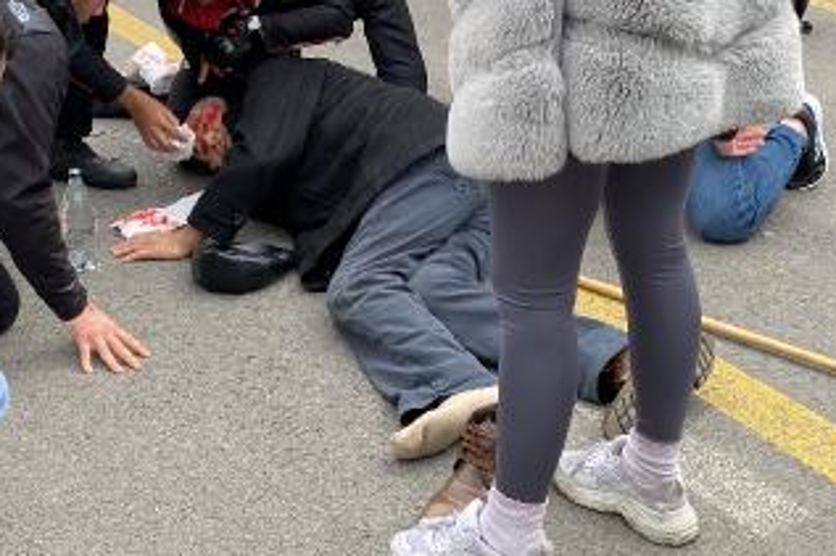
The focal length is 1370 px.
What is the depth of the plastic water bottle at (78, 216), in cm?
386.5
